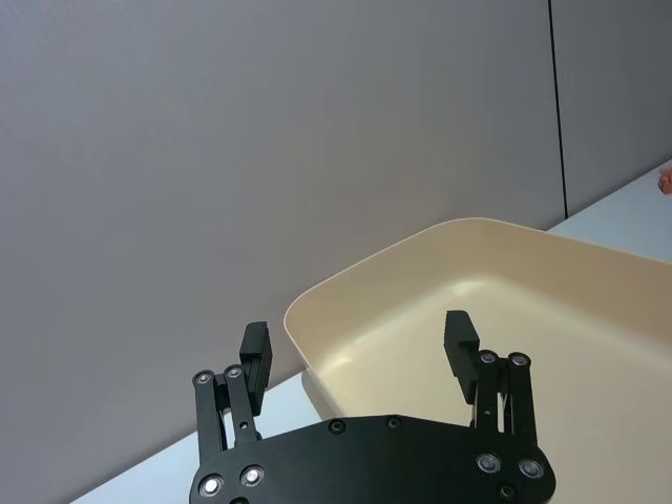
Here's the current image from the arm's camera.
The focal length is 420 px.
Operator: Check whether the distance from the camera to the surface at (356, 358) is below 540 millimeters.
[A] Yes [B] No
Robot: A
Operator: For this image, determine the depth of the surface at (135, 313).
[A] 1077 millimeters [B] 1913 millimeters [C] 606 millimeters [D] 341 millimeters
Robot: D
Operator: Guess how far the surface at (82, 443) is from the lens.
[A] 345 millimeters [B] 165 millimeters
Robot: A
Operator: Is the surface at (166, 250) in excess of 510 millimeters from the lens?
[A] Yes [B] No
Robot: B
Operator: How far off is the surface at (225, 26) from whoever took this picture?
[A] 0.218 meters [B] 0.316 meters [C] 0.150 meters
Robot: B
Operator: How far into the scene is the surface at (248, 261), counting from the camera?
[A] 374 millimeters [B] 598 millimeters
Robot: A
